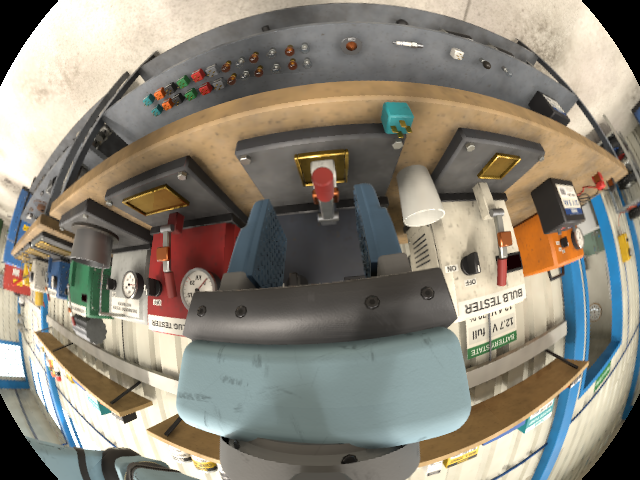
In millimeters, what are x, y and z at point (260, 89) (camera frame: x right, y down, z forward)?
(-171, -432, 492)

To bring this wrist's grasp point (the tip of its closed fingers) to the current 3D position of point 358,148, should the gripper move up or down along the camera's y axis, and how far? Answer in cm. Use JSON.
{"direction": "up", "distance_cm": 9.0}

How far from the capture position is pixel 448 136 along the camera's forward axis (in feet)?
0.75

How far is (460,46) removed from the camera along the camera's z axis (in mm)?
317

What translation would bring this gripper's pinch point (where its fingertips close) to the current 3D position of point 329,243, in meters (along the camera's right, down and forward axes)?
(0.017, 0.021, 0.197)

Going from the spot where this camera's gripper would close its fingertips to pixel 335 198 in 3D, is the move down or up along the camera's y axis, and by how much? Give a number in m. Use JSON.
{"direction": "up", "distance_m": 0.033}

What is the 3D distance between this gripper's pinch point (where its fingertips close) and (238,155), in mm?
153

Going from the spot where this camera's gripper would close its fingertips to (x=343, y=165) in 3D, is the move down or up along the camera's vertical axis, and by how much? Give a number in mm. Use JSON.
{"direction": "up", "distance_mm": 78}

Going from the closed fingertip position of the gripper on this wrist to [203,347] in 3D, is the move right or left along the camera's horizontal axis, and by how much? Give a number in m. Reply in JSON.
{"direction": "left", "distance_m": 0.038}

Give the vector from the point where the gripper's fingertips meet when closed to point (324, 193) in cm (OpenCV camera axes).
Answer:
(0.6, -2.6, 5.5)

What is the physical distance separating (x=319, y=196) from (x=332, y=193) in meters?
0.01

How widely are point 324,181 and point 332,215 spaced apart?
0.341 feet

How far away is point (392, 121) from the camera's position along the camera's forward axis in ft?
0.61

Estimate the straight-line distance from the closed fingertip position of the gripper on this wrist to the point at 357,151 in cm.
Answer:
14.3

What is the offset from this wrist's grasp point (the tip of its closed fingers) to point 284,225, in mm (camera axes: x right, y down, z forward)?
(-56, -8, 213)

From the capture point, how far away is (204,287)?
0.973 feet

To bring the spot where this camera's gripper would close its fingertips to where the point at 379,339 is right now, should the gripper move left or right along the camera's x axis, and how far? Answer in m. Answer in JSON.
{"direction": "right", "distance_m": 0.019}

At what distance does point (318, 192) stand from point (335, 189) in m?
0.05

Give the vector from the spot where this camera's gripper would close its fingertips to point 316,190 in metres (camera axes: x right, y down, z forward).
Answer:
(-0.001, -0.028, 0.054)

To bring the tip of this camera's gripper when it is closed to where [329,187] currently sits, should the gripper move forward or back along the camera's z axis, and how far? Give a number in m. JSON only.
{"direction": "forward", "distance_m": 0.046}
